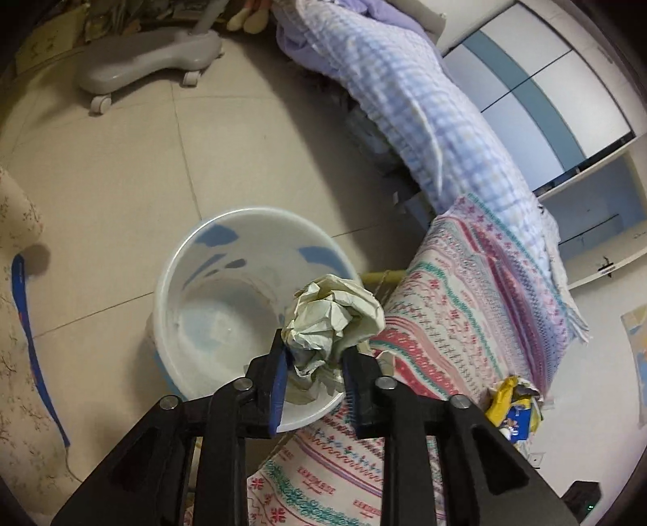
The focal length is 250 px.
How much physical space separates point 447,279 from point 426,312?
87 mm

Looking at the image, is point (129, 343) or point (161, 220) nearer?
point (129, 343)

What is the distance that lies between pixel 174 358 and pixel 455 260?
40.9 centimetres

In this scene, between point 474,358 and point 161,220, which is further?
point 161,220

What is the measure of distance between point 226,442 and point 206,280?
1.022 ft

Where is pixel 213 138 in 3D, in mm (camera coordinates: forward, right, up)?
(609, -304, 394)

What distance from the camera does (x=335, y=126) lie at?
0.917 metres

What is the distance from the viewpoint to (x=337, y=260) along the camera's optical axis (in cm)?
26.0

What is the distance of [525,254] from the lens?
428 millimetres

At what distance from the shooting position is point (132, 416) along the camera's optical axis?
0.319 m

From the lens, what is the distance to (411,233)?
0.927m

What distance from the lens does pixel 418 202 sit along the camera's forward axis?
0.940 m

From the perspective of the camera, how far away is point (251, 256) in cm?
30.0

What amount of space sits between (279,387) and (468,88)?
9.902 ft

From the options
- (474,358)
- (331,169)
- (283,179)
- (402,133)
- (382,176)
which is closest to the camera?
(474,358)

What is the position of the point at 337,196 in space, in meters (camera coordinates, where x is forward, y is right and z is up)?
(0.777, 0.067, 0.249)

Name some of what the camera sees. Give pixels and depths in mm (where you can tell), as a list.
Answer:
- tiled floor (134, 162): 467 mm
- crumpled paper ball (334, 318): 105 mm
- white bin (194, 259)
- bed (453, 308): 326 mm

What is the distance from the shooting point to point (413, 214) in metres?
0.970
